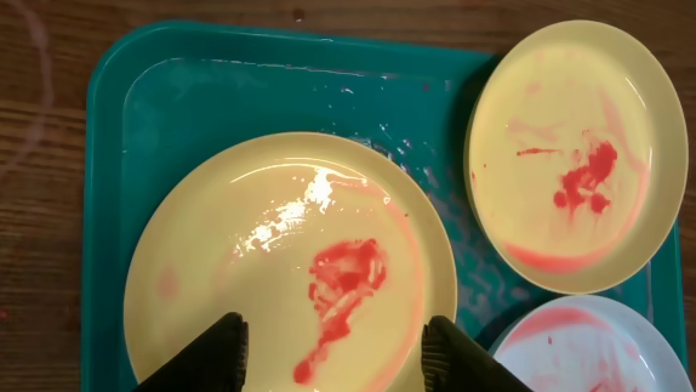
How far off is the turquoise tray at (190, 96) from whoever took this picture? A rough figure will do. 9 inches
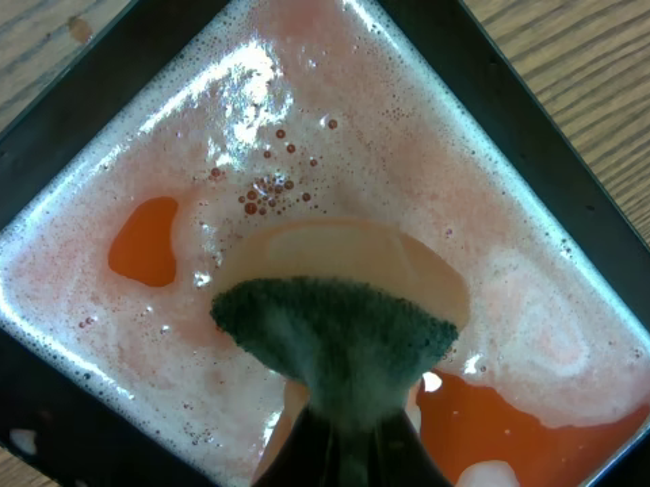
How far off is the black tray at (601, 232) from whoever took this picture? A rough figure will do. 6 inches
